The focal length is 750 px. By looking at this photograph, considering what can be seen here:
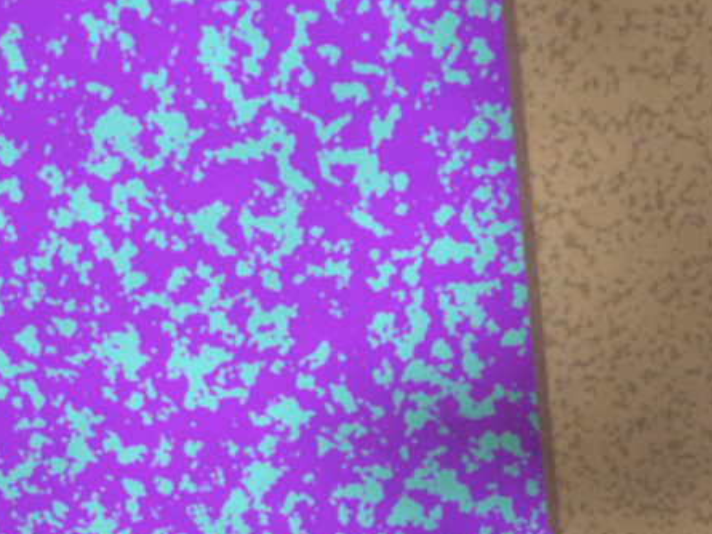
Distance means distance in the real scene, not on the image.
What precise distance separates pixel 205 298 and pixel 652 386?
134mm

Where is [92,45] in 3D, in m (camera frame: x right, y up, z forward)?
(-0.076, 0.064, 0.219)

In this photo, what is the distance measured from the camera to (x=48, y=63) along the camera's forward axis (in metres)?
0.22

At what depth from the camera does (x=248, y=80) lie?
21.8 cm

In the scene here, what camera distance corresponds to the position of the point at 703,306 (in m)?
0.20

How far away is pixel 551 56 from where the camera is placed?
7.27 inches

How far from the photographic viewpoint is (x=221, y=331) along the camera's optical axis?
0.24 m

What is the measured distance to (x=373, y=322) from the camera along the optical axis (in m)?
0.23

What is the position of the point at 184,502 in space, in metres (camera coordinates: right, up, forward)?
(-0.057, -0.078, 0.252)

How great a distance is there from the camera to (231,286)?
0.23m

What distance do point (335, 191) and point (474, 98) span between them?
0.161ft

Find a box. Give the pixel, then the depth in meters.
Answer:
(709, 210), 0.191 meters

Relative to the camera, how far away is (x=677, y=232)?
193 millimetres
